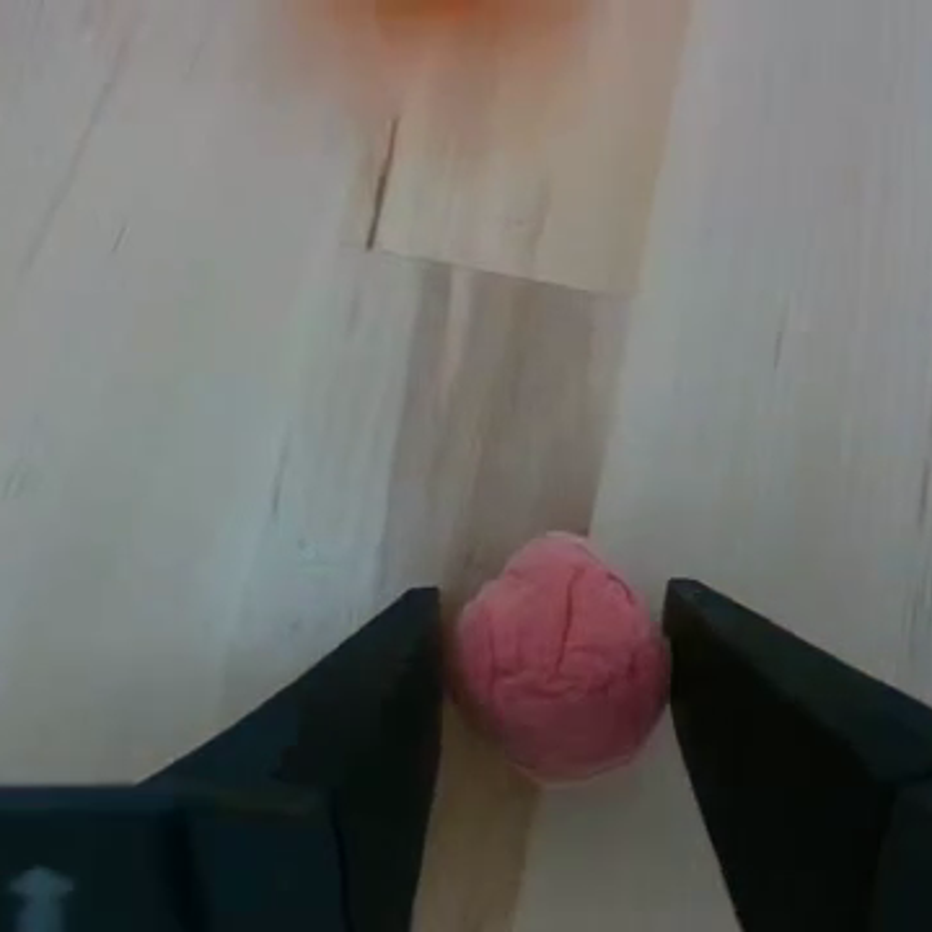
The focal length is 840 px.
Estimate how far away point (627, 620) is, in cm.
9.5
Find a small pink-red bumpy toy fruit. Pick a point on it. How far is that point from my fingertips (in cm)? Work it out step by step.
Where the fingertips would meet: pixel (548, 622), depth ≈ 11.0 cm
Small pink-red bumpy toy fruit: pixel (557, 645), depth ≈ 9.2 cm
Ahead = object depth - fingertip depth = 9.2 - 11.0 = -1.8 cm
Right of the fingertips ≈ -0.1 cm
Down from the fingertips ≈ 0.0 cm
Total distance = √(ahead² + right² + down²) = √((-1.8)² + (-0.1)² + 0.0²) = 1.8 cm
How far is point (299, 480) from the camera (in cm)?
11.6
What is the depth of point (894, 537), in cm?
11.4
